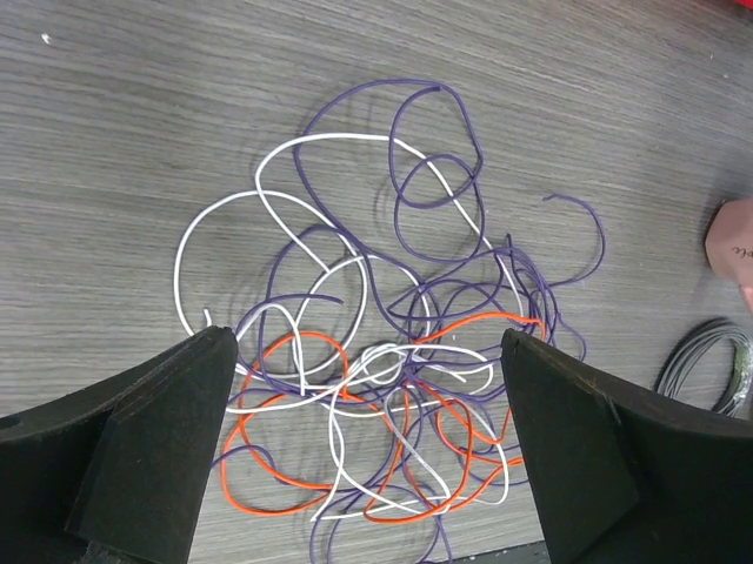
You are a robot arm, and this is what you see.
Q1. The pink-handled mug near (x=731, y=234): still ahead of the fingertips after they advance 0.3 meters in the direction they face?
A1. no

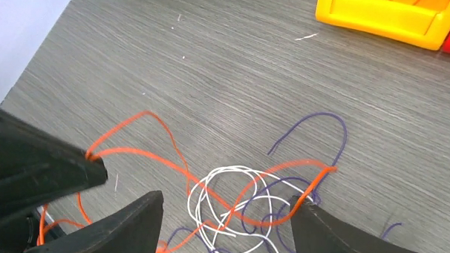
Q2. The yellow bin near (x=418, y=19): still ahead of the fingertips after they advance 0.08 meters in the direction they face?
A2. yes

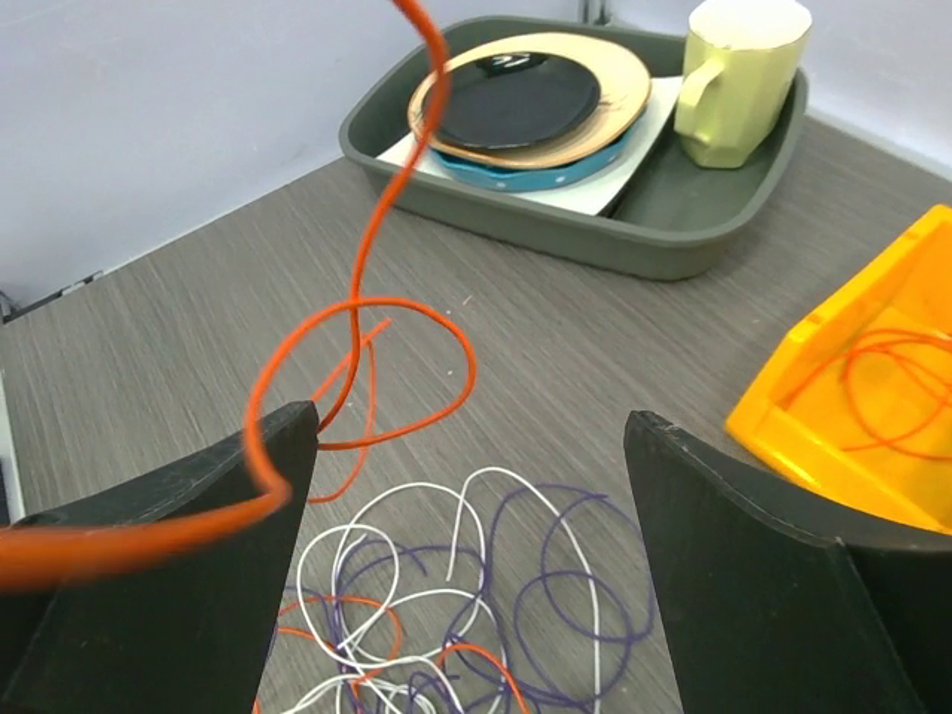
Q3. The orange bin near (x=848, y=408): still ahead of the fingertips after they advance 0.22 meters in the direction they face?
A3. no

